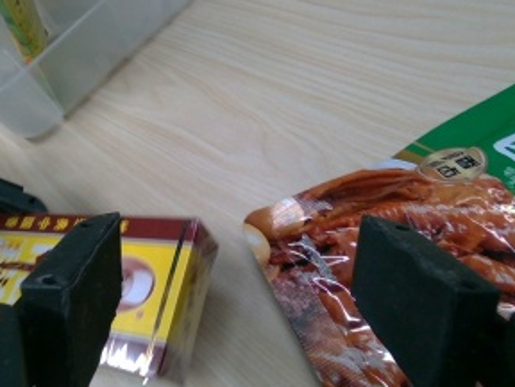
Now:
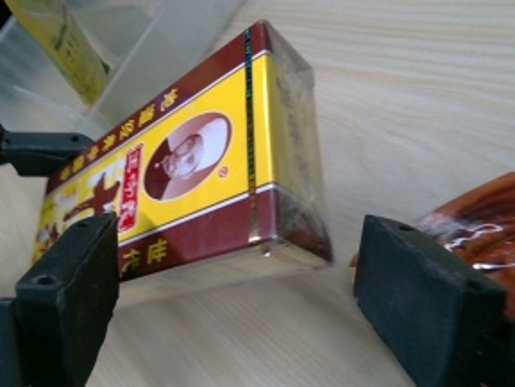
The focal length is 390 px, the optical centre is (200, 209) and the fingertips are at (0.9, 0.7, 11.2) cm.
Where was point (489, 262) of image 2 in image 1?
[339, 225]
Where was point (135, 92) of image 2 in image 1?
[72, 61]
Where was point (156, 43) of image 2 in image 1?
[101, 20]
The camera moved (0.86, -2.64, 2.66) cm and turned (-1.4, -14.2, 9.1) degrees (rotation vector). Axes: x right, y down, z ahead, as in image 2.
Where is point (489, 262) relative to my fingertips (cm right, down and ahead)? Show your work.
In image 1: (339, 225)
Lens distortion: small
Without the rotation = (339, 225) rotated by (1.4, 14.2, -9.1) degrees = (461, 183)
Disparity in y = 183 - 262 = -79 px
Pixels from centre = 183 - 209 = -26 px
Depth = (focal length × move down - pixels from centre × move ahead) / disparity = (390 × (-2.64) - (-26) × 2.66) / (-79) = (-1029.6 - (-69.16)) / (-79) = -960.44 / (-79) = 12.2 cm
Right of the camera = (x - centre x) × depth / focal length = (489 - 200) × 12.2 / 390 = 9.0 cm
Down from the camera = (y - centre y) × depth / focal length = (262 - 209) × 12.2 / 390 = 1.7 cm
Offset = (right, down, depth) - fingertips = (9.0, 1.7, 12.2) - (0.9, 0.7, 11.2) = (8.1, 1.0, 1.0) cm
Is that point where the fingertips would close? no
